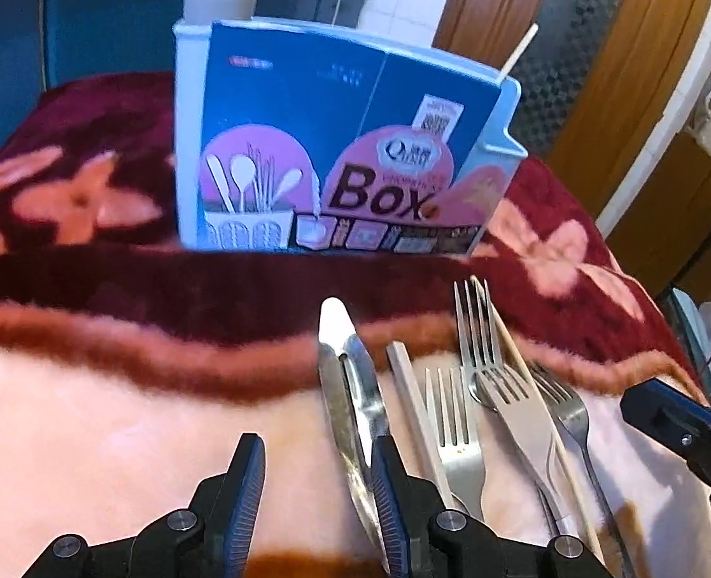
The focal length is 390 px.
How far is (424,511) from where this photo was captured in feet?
0.250

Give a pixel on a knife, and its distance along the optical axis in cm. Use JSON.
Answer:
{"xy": [348, 391], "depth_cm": 14.7}

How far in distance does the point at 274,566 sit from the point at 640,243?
4.790ft

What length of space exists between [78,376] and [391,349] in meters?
0.131

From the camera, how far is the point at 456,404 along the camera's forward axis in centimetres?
16.2

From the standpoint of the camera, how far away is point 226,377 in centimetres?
14.2

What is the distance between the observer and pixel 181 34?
0.118 meters

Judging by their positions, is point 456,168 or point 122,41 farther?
point 122,41

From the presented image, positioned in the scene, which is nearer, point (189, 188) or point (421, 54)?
point (189, 188)

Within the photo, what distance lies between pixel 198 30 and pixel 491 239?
10.04 inches

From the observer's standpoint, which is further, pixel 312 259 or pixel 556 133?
pixel 556 133

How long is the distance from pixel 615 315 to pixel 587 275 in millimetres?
40

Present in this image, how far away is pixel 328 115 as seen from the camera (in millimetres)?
149

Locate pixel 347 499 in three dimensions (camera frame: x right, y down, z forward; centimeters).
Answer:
(-0.2, 7.2, 12.2)

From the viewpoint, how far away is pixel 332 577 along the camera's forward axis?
10.2cm

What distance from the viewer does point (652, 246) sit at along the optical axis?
3.405 ft

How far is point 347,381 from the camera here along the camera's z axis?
5.86 inches

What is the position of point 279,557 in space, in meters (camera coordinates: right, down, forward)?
(-0.023, 0.085, 0.103)

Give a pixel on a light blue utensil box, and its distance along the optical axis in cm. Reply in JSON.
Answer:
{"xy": [330, 150], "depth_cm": 16.2}
